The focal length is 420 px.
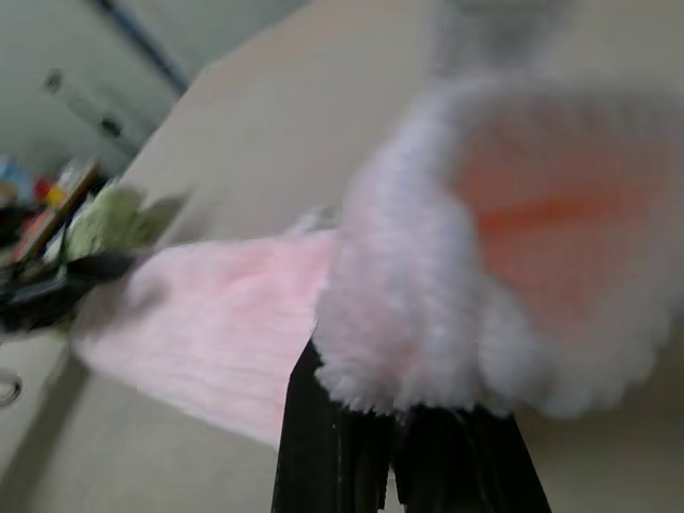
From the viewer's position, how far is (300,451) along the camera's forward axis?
57 mm

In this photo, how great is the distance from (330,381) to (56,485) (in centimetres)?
34.9

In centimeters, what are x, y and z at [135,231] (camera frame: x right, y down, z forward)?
(-22.5, -2.3, 44.8)

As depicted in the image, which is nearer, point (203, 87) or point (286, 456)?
point (286, 456)

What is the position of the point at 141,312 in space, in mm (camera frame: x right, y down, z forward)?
(-144, 42, 295)

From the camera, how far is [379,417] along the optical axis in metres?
0.060

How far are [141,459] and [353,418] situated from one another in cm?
26.3

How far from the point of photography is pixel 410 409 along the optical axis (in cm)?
6.1

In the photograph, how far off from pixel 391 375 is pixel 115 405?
322 millimetres

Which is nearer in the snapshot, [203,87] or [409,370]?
[409,370]

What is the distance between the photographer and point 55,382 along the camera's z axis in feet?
1.278

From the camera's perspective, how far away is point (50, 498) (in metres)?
0.293

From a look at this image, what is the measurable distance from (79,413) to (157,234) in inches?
7.91

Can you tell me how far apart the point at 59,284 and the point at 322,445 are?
34.3 cm

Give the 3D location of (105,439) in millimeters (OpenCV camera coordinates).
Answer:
(-172, 135, 295)

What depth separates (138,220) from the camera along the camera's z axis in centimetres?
45.2

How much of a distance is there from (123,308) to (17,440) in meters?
0.185

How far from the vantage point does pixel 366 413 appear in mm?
60

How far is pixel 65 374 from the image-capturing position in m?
0.385

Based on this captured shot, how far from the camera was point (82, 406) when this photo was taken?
338 millimetres
